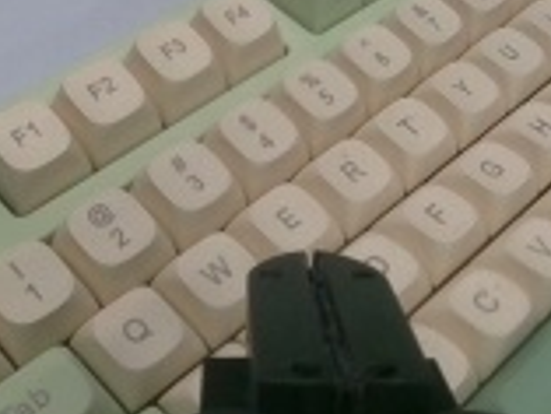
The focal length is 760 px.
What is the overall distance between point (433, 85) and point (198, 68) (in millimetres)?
54

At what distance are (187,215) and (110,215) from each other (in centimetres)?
1.5

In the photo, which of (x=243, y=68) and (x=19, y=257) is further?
(x=243, y=68)

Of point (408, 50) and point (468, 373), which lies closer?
point (468, 373)

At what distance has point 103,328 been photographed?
0.130 meters

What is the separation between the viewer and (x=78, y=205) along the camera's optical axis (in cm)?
15.1

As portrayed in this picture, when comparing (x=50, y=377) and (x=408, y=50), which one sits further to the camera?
(x=408, y=50)

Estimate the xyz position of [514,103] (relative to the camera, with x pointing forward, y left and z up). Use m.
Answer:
(0.185, -0.056, 0.024)

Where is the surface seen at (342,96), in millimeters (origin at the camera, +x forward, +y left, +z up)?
(169, -14, 24)

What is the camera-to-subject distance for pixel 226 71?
0.176 metres

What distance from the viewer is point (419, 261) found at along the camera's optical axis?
150 mm

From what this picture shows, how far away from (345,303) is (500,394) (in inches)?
2.32

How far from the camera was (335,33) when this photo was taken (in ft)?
0.632

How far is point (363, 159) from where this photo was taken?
16.2cm

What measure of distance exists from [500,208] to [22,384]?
100mm

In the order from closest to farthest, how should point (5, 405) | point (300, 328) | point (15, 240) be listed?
point (300, 328)
point (5, 405)
point (15, 240)

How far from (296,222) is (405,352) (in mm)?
72

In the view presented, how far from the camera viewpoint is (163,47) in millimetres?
168

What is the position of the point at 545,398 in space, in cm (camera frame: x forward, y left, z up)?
(13.5, -4.8, -3.4)

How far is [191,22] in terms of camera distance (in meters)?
0.178

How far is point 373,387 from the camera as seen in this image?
2.96 inches

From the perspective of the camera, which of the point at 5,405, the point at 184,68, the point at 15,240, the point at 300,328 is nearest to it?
the point at 300,328

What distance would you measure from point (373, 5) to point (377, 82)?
0.035 metres
